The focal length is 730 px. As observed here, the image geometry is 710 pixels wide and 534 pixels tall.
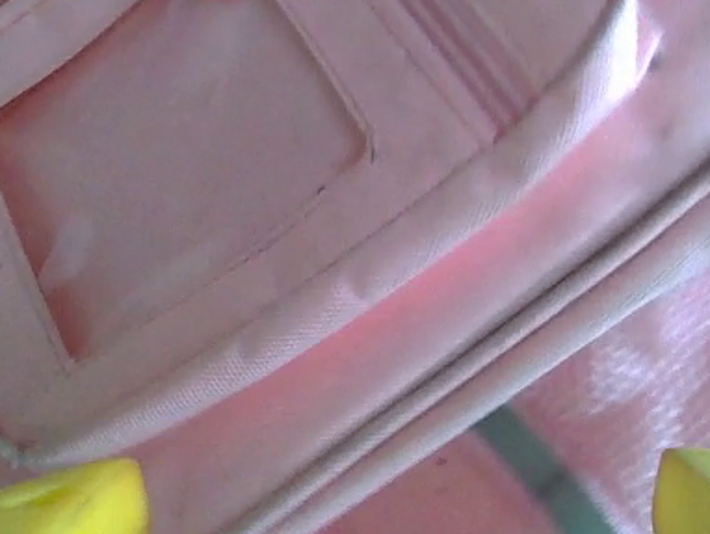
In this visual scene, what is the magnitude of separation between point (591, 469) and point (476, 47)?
8.2 cm

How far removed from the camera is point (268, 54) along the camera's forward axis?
153 mm

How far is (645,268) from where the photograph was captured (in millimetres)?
127

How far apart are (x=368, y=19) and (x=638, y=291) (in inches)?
2.85

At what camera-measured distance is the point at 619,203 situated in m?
0.127

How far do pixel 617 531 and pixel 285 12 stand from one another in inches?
4.76

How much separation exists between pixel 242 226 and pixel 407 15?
5.2 centimetres

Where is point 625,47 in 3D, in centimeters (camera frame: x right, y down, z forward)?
(4.5, -3.7, 11.7)

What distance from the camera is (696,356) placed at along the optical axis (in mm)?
143

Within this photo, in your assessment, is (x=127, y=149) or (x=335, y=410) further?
(x=127, y=149)

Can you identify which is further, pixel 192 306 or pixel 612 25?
pixel 192 306

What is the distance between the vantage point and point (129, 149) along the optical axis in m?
0.165

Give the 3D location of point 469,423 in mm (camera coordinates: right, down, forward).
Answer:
(21, 28, 131)

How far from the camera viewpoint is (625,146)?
0.128m

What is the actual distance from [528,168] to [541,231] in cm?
1.5

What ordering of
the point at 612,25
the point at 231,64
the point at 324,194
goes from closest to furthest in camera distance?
the point at 612,25, the point at 324,194, the point at 231,64

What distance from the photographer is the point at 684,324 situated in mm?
143

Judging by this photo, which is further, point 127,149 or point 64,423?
point 127,149

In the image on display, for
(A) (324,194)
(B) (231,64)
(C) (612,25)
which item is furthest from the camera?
(B) (231,64)

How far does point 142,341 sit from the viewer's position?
0.141 meters

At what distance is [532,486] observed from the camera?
14.0 centimetres

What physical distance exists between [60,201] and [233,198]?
45 millimetres

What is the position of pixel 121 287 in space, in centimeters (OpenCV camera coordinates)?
(-4.9, 0.4, 15.4)
